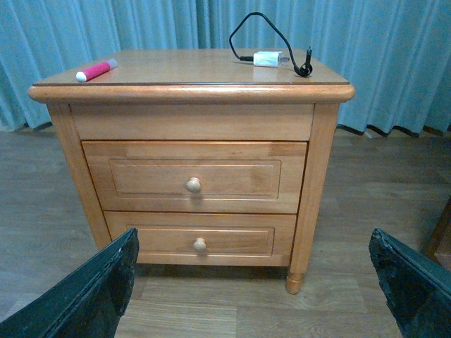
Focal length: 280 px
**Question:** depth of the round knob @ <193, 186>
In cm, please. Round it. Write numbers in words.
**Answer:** forty-nine centimetres

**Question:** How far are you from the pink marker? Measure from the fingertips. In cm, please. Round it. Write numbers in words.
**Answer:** forty-four centimetres

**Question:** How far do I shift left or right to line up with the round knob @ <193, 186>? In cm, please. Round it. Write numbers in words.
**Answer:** left seven centimetres

